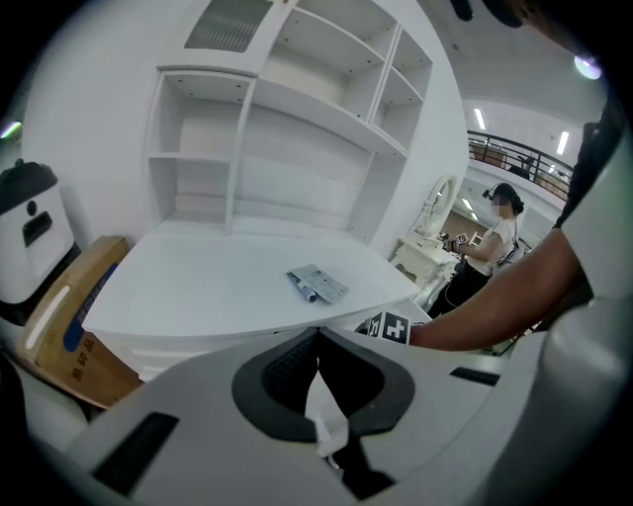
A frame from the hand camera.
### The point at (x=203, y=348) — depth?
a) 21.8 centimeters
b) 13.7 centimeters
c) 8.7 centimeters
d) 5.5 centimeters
a

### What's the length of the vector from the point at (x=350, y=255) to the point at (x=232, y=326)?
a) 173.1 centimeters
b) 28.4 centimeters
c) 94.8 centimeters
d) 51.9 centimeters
d

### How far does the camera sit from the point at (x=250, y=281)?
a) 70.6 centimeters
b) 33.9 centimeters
b

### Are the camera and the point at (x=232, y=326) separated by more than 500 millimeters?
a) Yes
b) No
b

